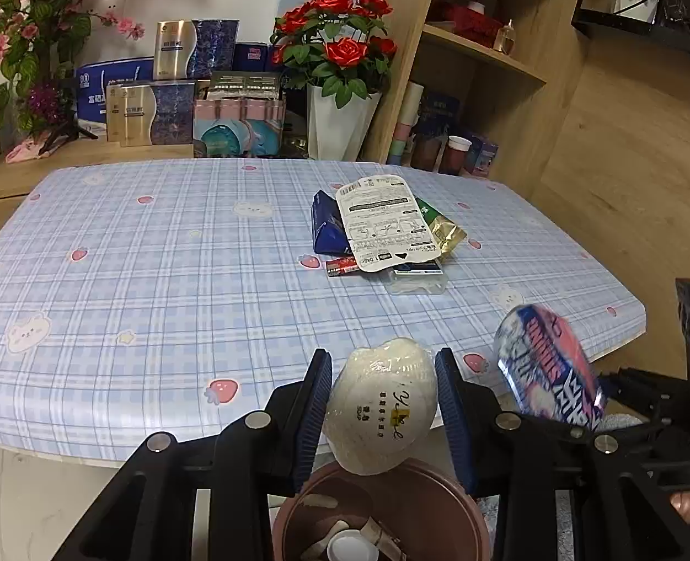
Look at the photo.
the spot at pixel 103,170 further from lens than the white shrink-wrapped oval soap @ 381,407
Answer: Yes.
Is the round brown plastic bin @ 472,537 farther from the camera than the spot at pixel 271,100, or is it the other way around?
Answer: The spot at pixel 271,100.
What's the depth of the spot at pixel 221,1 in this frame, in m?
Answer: Roughly 0.68 m.
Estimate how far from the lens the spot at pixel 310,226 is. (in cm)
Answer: Roughly 50 cm.
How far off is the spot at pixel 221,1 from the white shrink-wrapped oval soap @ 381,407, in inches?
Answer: Roughly 43 in.
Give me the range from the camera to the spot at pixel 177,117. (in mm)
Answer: Roughly 713 mm.
